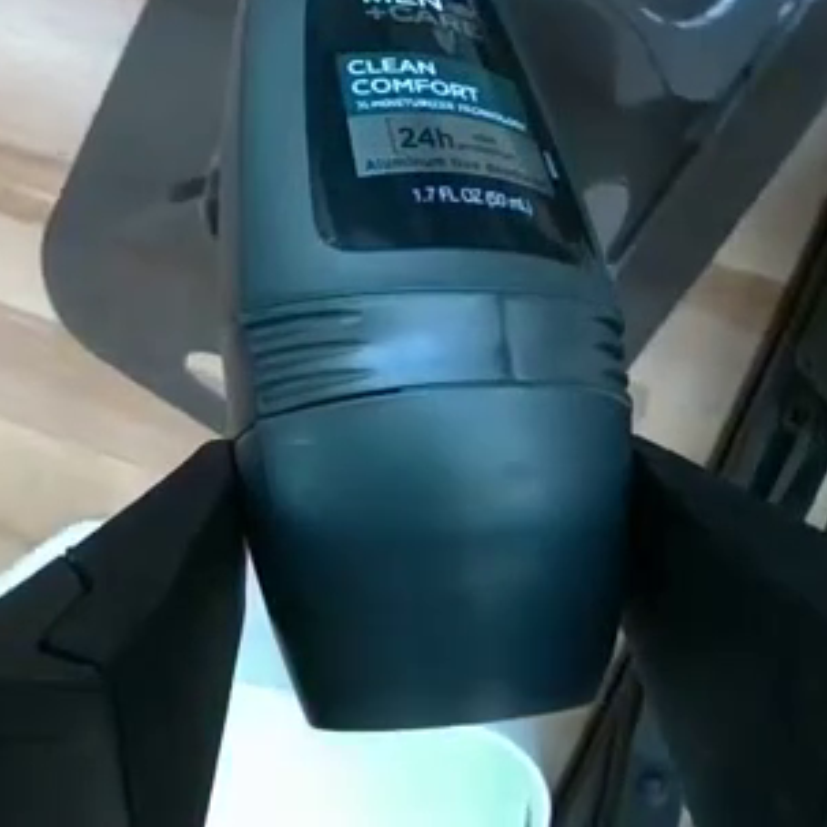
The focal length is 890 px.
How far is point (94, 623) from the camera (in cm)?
6.4
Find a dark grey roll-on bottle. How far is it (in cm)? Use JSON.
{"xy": [427, 345], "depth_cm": 8.8}
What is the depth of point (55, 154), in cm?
28.9
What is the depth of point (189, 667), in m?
0.08
